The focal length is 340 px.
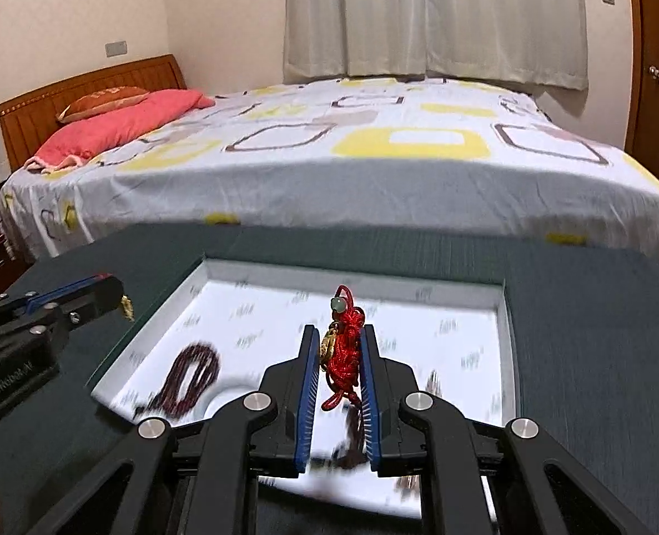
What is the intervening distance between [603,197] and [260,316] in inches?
19.68

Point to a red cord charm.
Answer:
[346, 354]

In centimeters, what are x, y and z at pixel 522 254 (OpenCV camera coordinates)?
(25.3, -1.5, 39.8)

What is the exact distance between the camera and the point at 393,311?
0.321 m

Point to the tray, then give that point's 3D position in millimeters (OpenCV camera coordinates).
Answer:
(506, 338), at (144, 59, 249)

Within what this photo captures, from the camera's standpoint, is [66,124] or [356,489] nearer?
[356,489]

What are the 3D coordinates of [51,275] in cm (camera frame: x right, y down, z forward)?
(-50.2, 2.2, 46.8)

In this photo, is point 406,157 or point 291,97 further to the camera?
point 291,97

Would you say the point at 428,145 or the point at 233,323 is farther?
the point at 428,145

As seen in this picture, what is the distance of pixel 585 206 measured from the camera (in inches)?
15.57

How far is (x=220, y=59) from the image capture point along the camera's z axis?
1.797m

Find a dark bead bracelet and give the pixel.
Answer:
[190, 379]

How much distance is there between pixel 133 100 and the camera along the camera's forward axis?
1219mm

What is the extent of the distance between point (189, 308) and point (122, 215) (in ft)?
1.555

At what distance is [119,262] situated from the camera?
48.2 cm

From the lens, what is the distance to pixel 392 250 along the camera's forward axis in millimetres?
445

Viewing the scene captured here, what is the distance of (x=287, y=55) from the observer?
165.7cm

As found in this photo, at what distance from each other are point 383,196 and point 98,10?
2068mm

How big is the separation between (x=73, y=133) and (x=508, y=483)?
152.8cm

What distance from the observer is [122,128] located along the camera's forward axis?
1083mm
